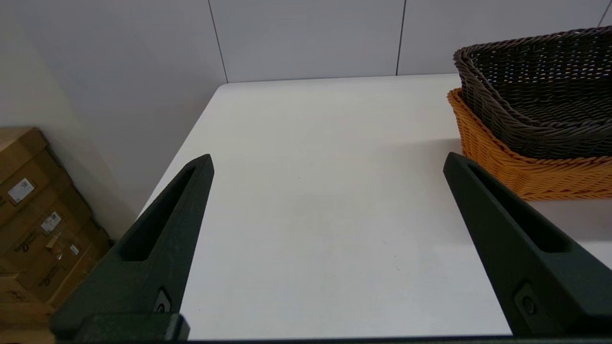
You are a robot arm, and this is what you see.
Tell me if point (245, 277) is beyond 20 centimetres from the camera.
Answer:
yes
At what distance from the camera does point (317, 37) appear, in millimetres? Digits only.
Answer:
643
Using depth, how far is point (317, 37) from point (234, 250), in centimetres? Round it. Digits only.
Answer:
48
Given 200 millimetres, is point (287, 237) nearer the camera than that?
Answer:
no
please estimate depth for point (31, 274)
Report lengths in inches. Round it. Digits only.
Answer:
32
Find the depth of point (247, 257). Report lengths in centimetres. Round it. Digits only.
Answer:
35
